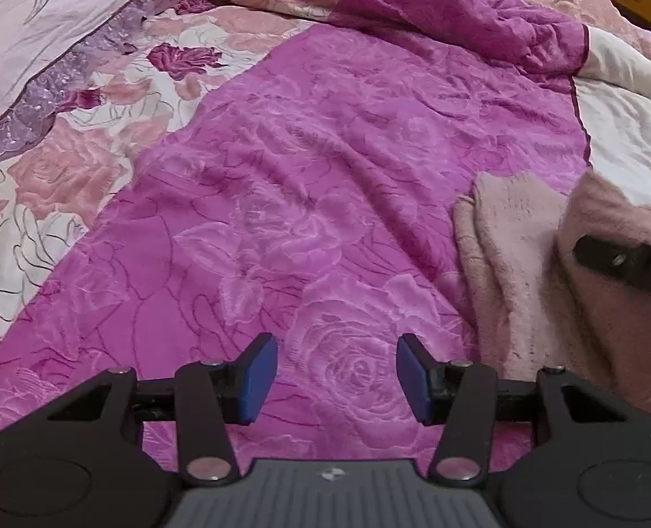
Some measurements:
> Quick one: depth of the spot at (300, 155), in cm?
The camera is 34.2 cm from the spot at (300, 155).
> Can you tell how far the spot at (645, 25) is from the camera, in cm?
I'd estimate 151.0 cm.
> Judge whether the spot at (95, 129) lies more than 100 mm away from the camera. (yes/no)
yes
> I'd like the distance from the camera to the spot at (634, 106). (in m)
It's roughly 0.497 m from the lens.
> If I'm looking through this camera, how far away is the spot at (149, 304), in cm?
Roughly 23.4 cm.
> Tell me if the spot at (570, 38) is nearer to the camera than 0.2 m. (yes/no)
no
